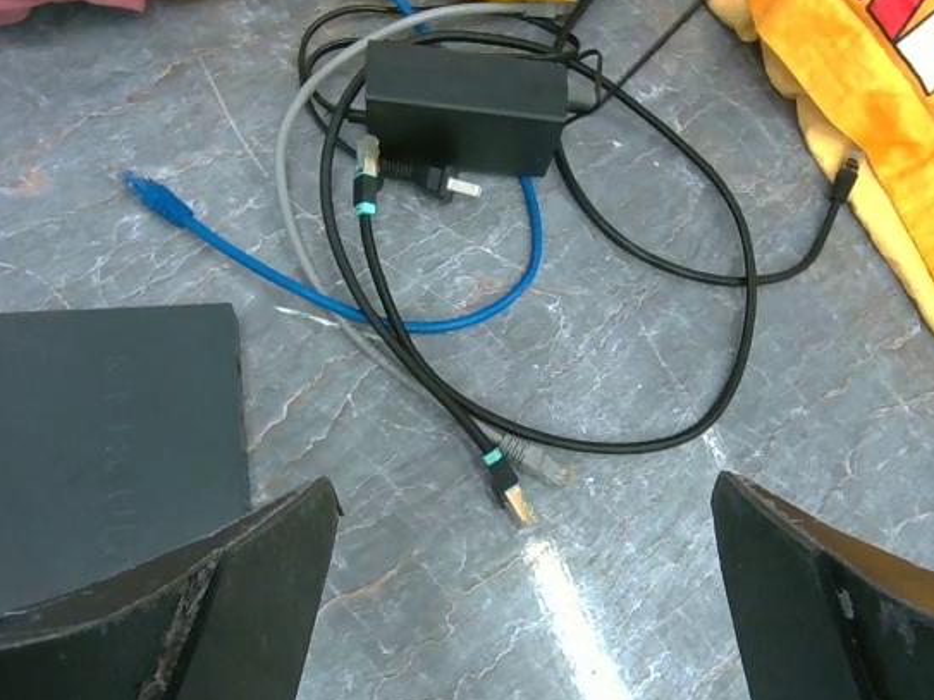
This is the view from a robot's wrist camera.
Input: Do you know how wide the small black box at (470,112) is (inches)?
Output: 2.5 in
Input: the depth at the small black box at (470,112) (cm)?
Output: 34.8 cm
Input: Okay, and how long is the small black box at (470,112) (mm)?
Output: 102 mm
